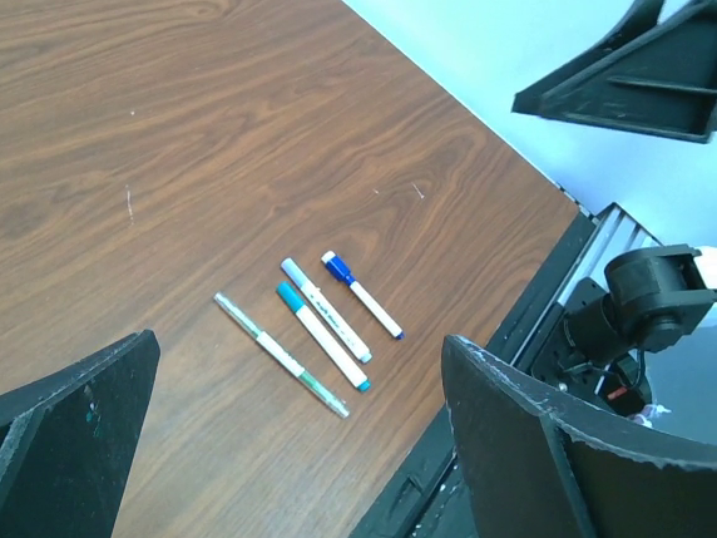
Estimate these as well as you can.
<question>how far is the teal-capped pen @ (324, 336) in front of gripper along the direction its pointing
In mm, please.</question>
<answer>167 mm</answer>
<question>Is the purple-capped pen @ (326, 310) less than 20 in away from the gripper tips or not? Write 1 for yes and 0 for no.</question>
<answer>1</answer>
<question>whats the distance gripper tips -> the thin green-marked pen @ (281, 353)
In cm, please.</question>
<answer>27.9 cm</answer>
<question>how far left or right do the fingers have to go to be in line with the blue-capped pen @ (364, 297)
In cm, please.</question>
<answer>4.9 cm to the right</answer>
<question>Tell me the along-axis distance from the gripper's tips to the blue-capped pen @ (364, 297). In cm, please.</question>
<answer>21.8 cm</answer>
